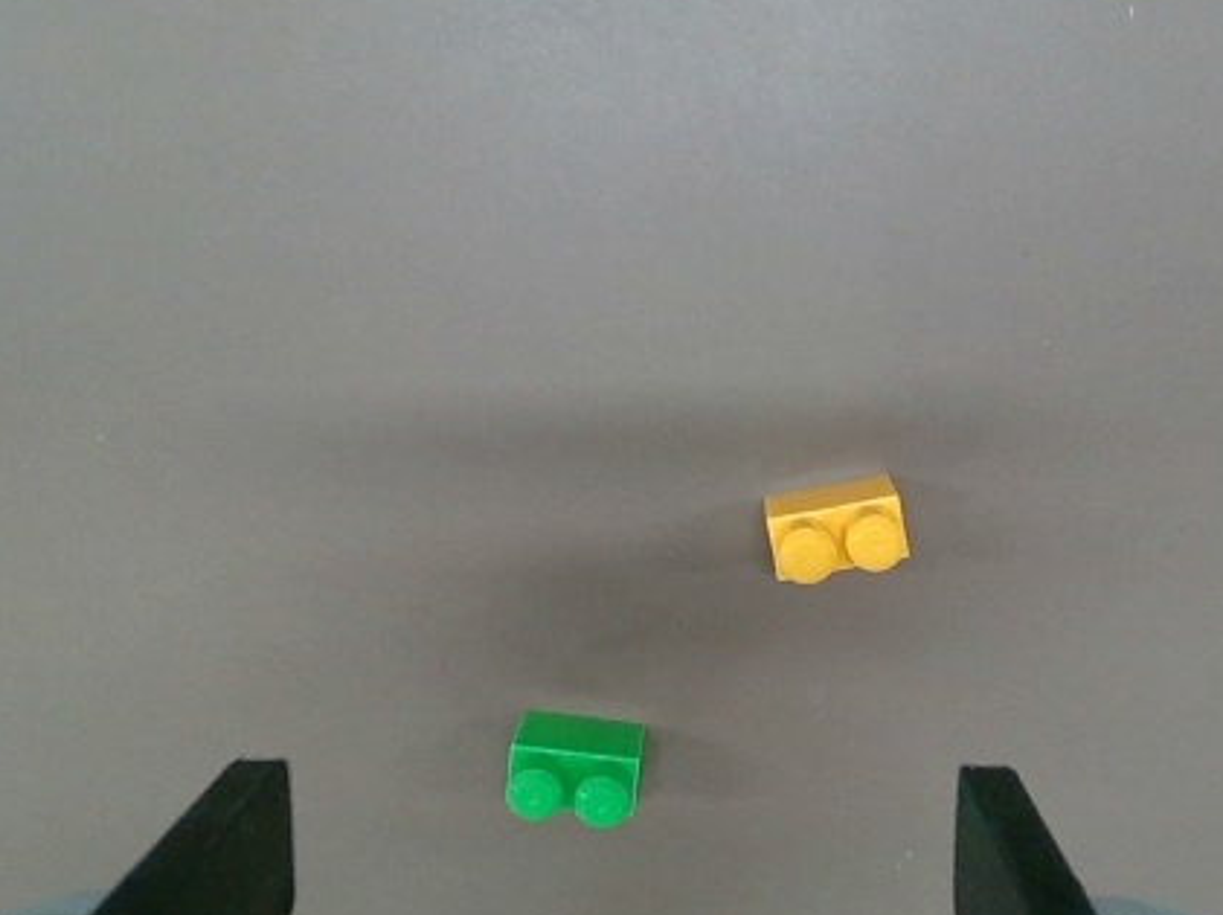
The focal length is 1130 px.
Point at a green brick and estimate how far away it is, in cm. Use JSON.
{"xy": [573, 765], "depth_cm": 53.7}
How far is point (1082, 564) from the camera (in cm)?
55.9
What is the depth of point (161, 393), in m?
0.547
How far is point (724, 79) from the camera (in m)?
0.524
